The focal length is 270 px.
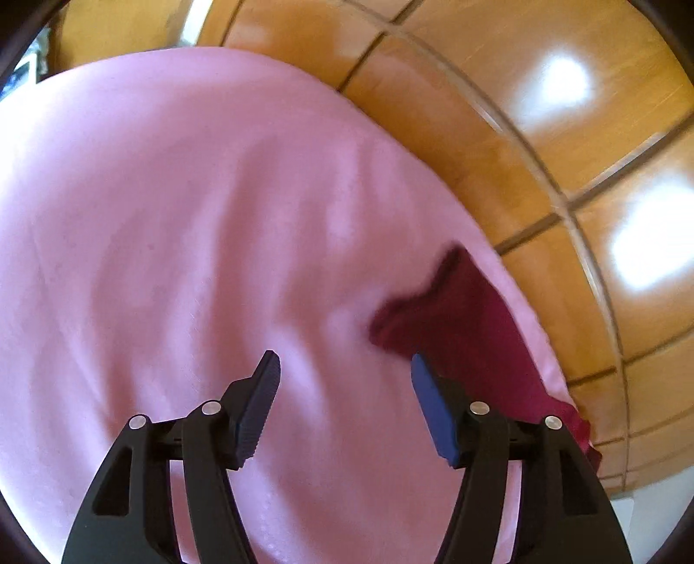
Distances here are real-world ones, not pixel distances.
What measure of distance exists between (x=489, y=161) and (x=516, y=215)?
9.1 cm

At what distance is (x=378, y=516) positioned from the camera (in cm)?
14.5

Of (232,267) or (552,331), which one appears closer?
(232,267)

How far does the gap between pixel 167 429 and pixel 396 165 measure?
0.315 m

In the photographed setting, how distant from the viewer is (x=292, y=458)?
5.48 inches

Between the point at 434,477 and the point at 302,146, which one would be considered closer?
the point at 434,477

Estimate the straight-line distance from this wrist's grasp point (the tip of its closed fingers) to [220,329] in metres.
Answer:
0.077

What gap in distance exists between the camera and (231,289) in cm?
15.7

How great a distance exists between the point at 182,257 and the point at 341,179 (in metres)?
0.157

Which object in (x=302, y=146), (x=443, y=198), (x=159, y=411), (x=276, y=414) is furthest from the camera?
(x=443, y=198)

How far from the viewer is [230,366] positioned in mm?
141

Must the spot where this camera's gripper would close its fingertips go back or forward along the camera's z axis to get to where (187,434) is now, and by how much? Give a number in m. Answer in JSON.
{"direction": "back", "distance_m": 0.071}

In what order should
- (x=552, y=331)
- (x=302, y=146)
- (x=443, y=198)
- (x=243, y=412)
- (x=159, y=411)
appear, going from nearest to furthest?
(x=243, y=412) < (x=159, y=411) < (x=302, y=146) < (x=443, y=198) < (x=552, y=331)

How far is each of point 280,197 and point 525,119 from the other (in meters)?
0.326

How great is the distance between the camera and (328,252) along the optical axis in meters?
0.205

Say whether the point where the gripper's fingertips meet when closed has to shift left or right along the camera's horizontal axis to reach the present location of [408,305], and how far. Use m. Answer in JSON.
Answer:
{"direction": "right", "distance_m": 0.052}

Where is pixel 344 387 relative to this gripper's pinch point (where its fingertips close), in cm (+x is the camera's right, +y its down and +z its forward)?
(-0.2, 3.2, 4.5)

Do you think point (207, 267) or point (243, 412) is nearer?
point (243, 412)

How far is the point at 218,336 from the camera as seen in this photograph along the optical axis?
0.466 ft

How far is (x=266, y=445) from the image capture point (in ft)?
0.442

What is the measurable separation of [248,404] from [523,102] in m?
0.410

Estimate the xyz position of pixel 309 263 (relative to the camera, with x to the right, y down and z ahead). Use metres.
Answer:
(-0.028, -0.019, 0.195)

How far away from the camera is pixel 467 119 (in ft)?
0.935

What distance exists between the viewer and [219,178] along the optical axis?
178 millimetres

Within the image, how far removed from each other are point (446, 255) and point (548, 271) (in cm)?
23.6

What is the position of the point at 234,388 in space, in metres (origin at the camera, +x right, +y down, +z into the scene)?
(-0.040, 0.035, 0.084)

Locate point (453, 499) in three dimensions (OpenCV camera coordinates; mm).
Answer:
(98, 194, 178)
